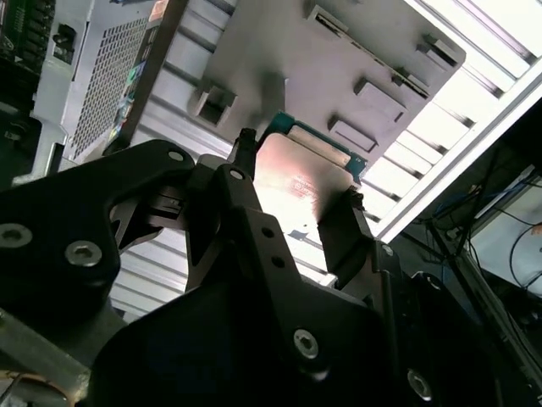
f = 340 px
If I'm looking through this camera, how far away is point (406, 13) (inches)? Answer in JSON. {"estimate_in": 12.2}
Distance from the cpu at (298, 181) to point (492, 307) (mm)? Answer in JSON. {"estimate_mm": 1256}
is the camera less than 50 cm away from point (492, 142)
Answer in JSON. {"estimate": true}
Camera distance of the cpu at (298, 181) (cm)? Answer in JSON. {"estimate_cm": 14.3}
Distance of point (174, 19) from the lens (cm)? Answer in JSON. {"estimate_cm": 31.0}
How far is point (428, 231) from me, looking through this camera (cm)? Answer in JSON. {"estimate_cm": 137.0}
